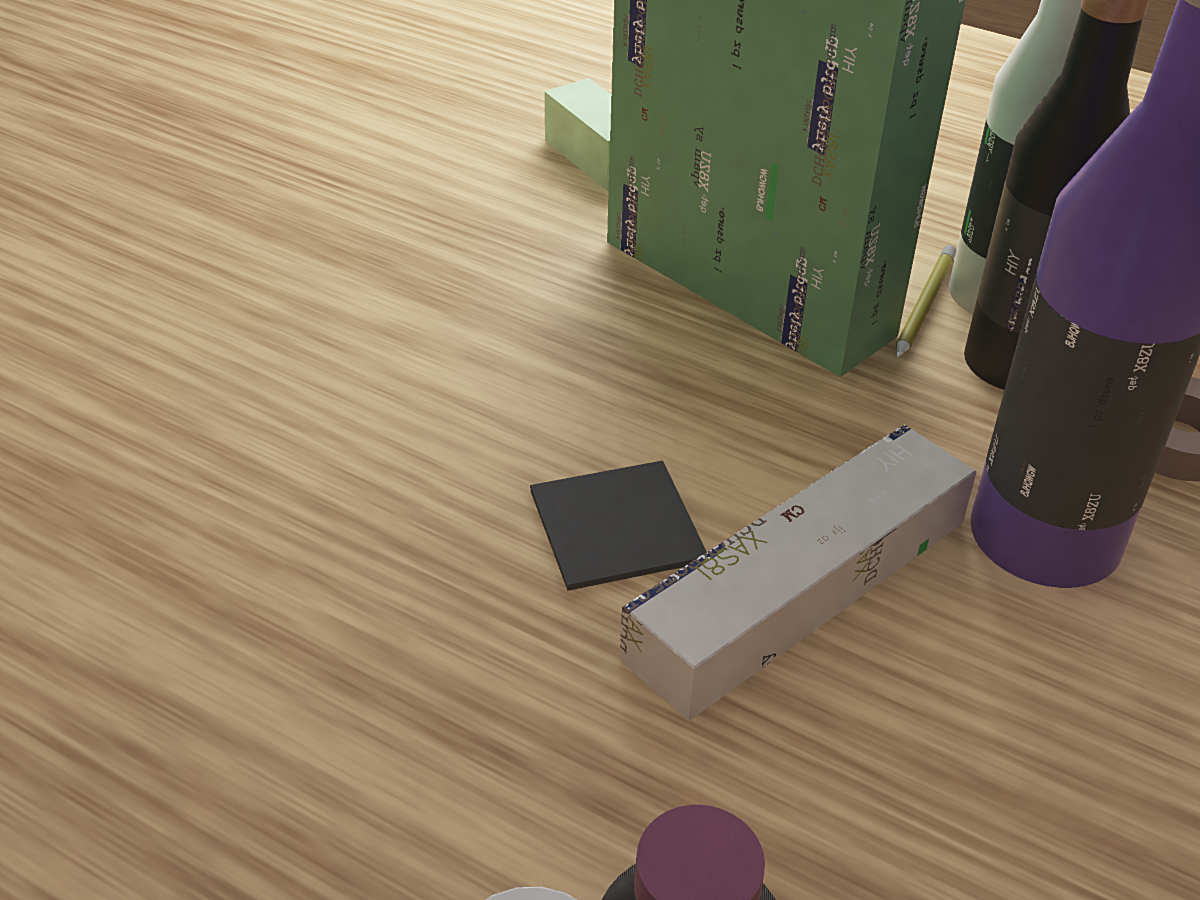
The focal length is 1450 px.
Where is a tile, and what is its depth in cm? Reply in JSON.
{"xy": [616, 524], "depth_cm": 72.1}
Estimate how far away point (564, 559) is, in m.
0.70
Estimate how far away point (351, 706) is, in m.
0.64
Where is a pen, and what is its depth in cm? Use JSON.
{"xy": [925, 300], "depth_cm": 86.0}
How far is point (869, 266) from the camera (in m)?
0.78
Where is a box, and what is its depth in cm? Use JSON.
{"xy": [792, 570], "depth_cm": 65.5}
